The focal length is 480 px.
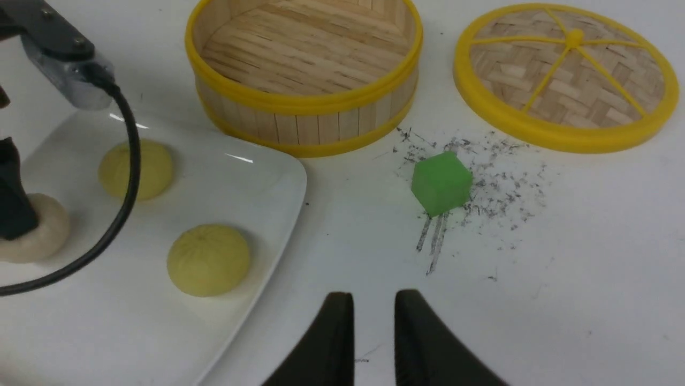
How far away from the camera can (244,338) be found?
33.6 cm

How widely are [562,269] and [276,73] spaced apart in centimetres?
31.0

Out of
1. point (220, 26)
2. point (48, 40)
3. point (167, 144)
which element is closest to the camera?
point (48, 40)

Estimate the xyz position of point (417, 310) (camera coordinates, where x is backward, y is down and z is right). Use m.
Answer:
(-0.102, 0.023, 0.014)

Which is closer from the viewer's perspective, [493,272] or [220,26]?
[493,272]

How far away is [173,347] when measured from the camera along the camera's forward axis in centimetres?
32.9

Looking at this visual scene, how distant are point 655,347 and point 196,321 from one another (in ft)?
1.041

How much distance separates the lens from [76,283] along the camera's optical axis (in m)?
0.359

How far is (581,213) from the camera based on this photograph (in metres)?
0.406

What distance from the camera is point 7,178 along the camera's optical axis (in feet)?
1.005

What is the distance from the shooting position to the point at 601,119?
44.7 centimetres

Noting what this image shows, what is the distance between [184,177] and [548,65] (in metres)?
0.359

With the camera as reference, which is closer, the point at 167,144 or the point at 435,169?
the point at 435,169

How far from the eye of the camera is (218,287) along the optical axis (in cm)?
33.1

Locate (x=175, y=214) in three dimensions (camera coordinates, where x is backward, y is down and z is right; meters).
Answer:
(-0.396, 0.010, -0.144)

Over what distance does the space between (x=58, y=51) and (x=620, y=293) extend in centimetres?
40.3

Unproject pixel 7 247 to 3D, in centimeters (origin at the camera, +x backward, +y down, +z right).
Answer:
(-34.5, 3.2, -24.5)

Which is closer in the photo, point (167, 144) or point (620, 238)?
point (620, 238)

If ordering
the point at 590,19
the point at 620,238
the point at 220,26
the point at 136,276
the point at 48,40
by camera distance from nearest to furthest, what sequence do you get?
1. the point at 48,40
2. the point at 136,276
3. the point at 620,238
4. the point at 220,26
5. the point at 590,19

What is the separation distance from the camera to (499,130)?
0.468 meters

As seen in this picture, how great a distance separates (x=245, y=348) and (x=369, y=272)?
10.5 cm

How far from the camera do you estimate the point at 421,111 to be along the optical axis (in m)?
0.485

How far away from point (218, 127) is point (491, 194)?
0.259 meters
